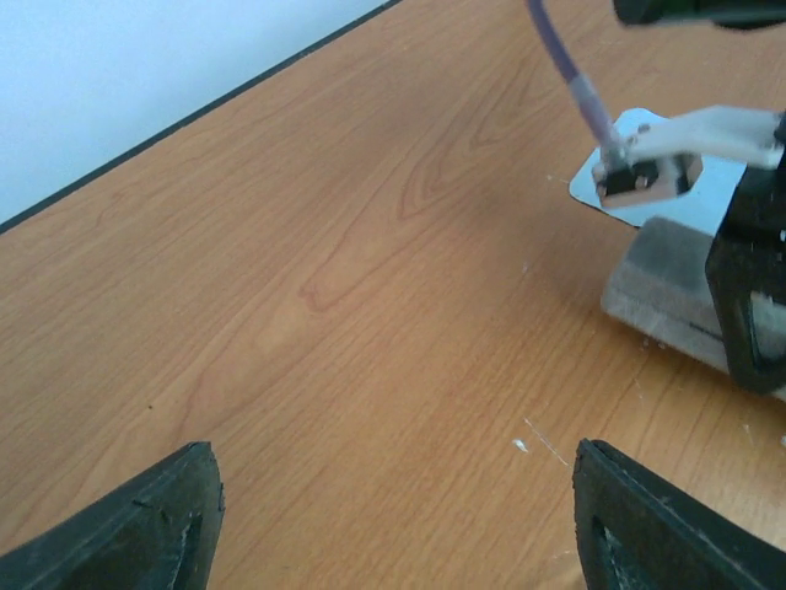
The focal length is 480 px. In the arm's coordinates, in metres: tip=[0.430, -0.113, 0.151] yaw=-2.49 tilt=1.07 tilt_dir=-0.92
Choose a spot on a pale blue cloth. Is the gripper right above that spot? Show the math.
Pale blue cloth: at (700, 209)
Going straight down, the gripper lands at: (395, 569)
Gap right in the image ≈ 0.216 m
Gap up in the image ≈ 0.221 m
Image right, in the arm's axes = (cos(yaw), sin(yaw)) = (cos(-2.49), sin(-2.49)) = (-0.795, -0.606)
Image up, in the arm's axes = (-sin(yaw), cos(yaw)) = (0.606, -0.795)
Move = gap right × image right + gap up × image up = 0.216 × (-0.795, -0.606) + 0.221 × (0.606, -0.795) = (-0.038, -0.307) m
Target = tip + move = (0.430, -0.113) + (-0.038, -0.307) = (0.392, -0.420) m
Distance to move = √((-0.038)² + (-0.307)²) = 0.309 m
Lined up (within 0.02 m)? 0.309 ≥ 0.02, so no
